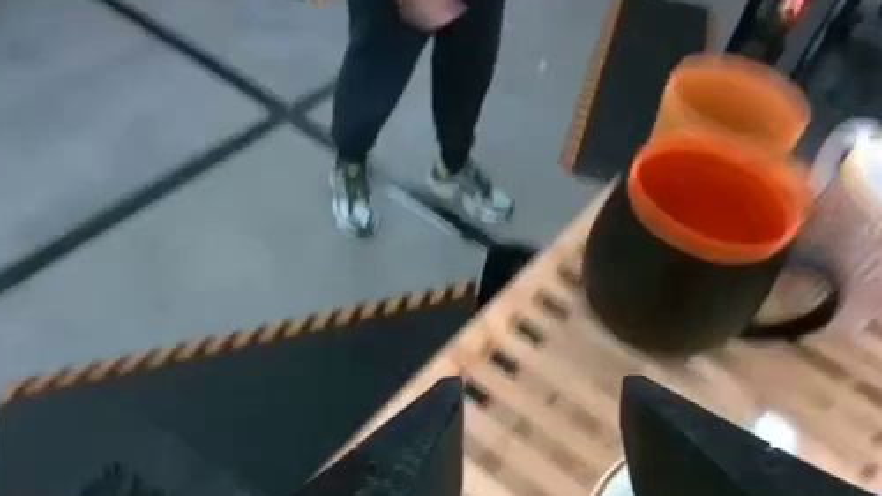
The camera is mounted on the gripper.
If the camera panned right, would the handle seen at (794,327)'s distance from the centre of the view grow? no
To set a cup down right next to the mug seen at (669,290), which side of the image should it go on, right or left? right
